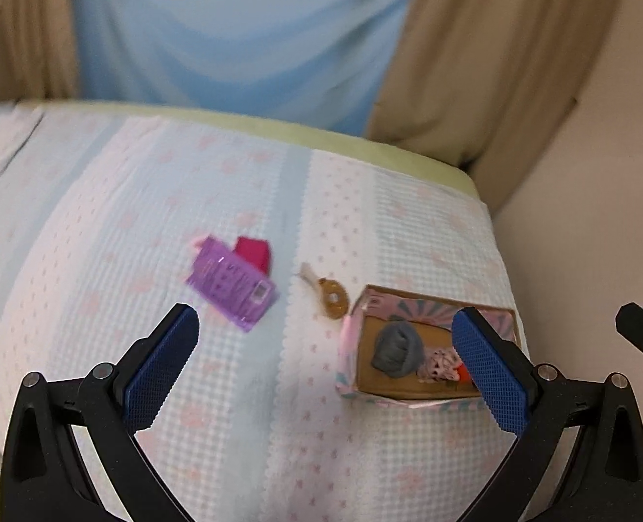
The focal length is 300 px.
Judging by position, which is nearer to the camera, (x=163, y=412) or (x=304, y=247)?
(x=163, y=412)

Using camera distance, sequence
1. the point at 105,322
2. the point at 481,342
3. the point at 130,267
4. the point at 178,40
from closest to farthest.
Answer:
the point at 481,342 → the point at 105,322 → the point at 130,267 → the point at 178,40

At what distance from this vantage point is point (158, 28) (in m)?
0.70

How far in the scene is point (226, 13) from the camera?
0.69 metres

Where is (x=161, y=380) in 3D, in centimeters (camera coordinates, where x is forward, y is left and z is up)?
(8.2, 5.1, -4.0)

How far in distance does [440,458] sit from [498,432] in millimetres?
142

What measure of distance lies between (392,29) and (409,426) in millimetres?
1062

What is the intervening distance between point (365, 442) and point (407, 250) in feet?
1.37

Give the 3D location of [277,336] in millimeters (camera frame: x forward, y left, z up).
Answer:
(507, 76, -131)

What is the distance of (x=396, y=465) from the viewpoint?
406mm

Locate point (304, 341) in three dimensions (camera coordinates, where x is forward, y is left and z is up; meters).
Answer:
(0.512, 0.030, -0.140)

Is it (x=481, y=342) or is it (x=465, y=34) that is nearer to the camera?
(x=481, y=342)

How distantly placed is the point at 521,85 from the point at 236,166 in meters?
0.84

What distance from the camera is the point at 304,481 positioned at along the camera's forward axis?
37.5cm

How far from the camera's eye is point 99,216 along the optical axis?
536mm

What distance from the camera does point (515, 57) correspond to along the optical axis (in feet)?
1.76

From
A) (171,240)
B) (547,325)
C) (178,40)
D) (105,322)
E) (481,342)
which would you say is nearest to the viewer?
(481,342)

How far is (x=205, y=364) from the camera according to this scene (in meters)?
0.45

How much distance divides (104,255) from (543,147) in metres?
1.21

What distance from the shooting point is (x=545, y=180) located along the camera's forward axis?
0.72 meters

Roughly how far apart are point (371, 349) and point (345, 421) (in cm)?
13.7

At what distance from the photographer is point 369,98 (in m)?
0.95

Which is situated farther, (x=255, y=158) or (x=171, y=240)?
(x=255, y=158)
